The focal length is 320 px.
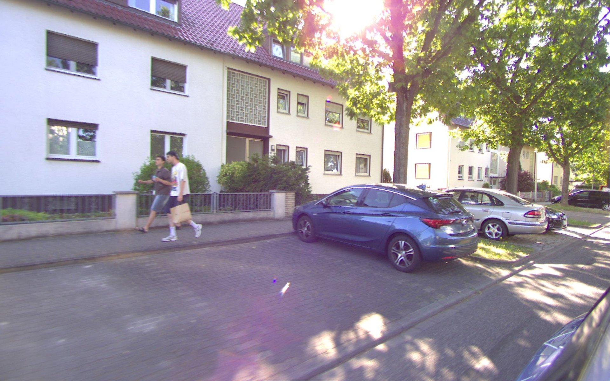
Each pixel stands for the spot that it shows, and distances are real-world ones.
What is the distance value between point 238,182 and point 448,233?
9.39 m

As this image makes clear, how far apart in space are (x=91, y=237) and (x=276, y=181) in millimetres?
5673

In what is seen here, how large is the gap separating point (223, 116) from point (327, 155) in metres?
7.10

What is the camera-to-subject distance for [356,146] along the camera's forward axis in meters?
20.3

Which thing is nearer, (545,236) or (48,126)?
(545,236)

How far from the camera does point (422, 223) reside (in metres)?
5.26

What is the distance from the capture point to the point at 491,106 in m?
14.1

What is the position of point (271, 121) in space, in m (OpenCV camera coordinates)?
(-1.48, -3.22, 16.05)

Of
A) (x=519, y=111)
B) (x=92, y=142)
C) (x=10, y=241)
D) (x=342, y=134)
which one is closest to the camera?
(x=10, y=241)

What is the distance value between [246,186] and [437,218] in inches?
331

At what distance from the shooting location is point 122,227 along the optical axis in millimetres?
7435

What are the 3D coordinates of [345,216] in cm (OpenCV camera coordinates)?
(92, 58, 649)

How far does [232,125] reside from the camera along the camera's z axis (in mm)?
14912

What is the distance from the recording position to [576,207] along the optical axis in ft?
69.3

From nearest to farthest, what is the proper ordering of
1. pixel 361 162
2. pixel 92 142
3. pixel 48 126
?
pixel 48 126
pixel 92 142
pixel 361 162

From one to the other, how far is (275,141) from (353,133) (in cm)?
610

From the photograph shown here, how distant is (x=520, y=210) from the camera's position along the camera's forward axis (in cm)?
849

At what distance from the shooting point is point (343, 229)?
6.58m

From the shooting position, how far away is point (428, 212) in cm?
526

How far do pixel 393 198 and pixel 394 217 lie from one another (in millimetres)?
356

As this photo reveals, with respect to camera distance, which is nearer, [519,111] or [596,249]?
[596,249]

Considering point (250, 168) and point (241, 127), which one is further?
point (241, 127)

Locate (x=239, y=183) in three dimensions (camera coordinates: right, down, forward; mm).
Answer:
(-2502, -152, 12790)
